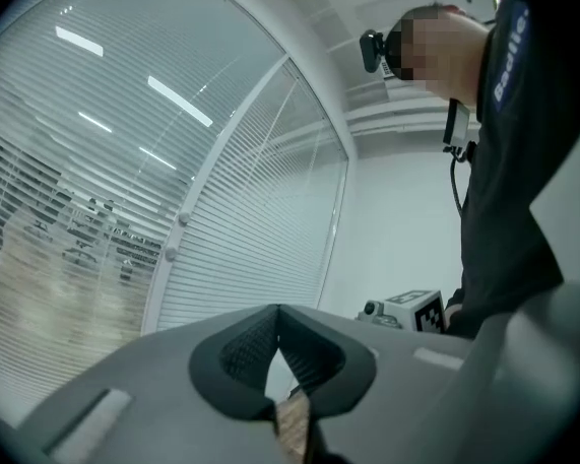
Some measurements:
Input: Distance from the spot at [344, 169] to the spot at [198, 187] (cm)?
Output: I get 109.6 cm.
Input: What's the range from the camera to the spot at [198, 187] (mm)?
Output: 323 mm from the camera.
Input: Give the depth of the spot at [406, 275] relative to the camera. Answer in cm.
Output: The spot at [406, 275] sits about 74.8 cm away.
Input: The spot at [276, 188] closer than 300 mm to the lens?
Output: No
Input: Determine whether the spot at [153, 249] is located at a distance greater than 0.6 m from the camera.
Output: No
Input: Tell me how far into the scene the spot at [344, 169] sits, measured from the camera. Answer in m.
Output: Roughly 1.120 m.
